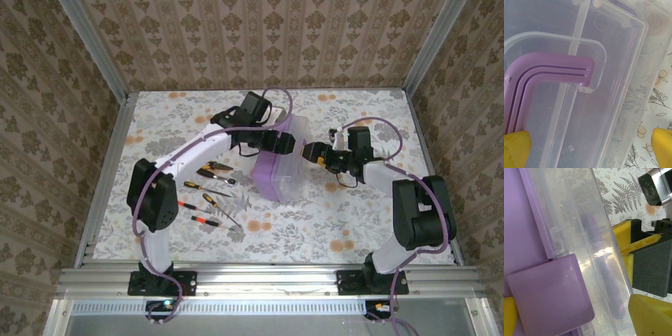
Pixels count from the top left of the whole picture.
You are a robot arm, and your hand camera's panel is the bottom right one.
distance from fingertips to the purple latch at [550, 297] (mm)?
About 16 millimetres from the purple latch at [550, 297].
